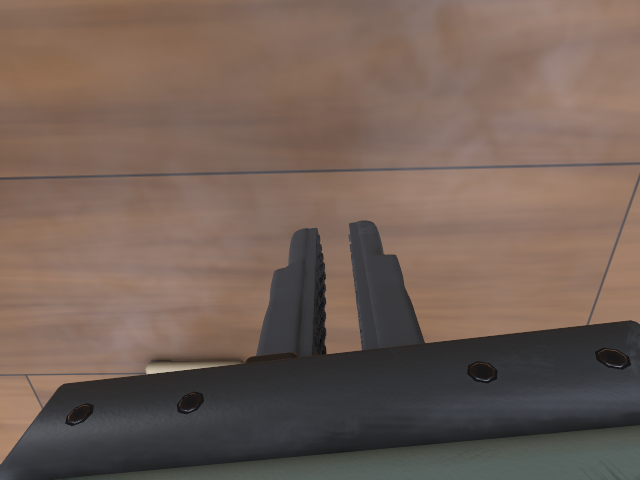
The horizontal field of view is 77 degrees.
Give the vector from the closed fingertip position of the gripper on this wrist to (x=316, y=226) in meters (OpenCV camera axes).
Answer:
(-0.009, -0.010, 0.059)

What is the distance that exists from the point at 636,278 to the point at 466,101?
152 mm

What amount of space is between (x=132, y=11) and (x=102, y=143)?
6.4 cm

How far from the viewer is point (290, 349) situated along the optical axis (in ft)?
0.32

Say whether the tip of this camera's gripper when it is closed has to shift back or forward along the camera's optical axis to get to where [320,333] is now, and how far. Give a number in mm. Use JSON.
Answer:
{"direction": "back", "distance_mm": 51}

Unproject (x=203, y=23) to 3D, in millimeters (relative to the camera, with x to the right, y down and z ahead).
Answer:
(-51, -95, 178)

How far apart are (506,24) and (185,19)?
14.0 centimetres

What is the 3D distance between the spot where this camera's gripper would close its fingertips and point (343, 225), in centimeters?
6.0

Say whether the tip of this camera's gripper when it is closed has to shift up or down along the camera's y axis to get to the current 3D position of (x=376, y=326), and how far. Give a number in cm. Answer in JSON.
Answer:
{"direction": "down", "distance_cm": 1.9}

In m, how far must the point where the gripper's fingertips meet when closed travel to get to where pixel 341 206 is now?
0.06

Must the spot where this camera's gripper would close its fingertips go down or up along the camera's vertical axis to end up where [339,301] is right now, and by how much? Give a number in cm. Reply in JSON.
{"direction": "down", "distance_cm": 3.5}

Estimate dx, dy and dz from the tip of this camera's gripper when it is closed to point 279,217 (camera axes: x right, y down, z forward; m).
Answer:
(-0.029, -0.015, 0.057)

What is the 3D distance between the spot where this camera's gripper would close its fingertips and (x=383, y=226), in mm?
66

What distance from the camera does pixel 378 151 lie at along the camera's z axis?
20.3 centimetres

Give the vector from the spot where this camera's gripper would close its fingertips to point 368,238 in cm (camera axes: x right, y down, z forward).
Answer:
(1.1, -0.3, -2.1)

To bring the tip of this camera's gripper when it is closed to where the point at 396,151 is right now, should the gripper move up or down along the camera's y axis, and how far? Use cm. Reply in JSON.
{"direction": "up", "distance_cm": 4.7}

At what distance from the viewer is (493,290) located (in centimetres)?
24.1

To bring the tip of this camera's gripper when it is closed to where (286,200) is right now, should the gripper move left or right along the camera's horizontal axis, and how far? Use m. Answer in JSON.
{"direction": "left", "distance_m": 0.024}

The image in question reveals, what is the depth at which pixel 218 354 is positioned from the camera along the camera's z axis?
267 mm

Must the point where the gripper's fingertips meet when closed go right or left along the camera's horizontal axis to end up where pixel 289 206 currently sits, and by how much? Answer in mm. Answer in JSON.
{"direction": "left", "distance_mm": 23}
